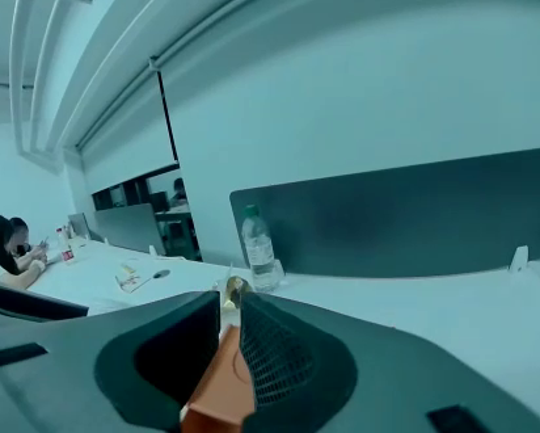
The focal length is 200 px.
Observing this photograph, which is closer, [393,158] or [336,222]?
[336,222]

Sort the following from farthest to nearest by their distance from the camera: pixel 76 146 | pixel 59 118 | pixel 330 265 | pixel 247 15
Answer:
1. pixel 76 146
2. pixel 59 118
3. pixel 247 15
4. pixel 330 265

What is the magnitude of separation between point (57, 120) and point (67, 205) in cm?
118.8

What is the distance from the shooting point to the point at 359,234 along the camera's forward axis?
17.95 inches

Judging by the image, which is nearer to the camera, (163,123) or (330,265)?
(330,265)

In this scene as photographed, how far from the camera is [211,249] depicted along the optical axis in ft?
3.54

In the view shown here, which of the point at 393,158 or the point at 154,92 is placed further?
the point at 154,92

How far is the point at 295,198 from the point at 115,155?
1586 mm

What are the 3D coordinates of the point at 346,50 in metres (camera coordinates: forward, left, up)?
(0.529, -0.283, 0.538)

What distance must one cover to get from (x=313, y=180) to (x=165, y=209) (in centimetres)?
211.8

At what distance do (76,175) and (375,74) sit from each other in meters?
2.83

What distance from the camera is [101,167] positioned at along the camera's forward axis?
1.44m

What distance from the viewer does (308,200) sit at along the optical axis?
0.47 meters

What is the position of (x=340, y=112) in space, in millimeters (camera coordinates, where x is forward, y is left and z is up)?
(615, -247, 343)

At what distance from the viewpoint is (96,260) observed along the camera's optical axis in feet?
2.85

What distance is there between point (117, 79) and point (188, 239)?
5.990 ft

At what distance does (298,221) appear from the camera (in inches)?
19.83

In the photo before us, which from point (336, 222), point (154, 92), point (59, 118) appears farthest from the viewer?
point (59, 118)

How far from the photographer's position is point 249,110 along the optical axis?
73.6 centimetres

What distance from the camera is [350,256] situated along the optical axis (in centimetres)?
48.5

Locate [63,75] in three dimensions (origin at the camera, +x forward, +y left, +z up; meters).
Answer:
(0.819, 1.629, 1.131)

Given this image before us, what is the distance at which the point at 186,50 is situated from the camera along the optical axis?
29.08 inches

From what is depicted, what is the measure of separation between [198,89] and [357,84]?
0.69 m
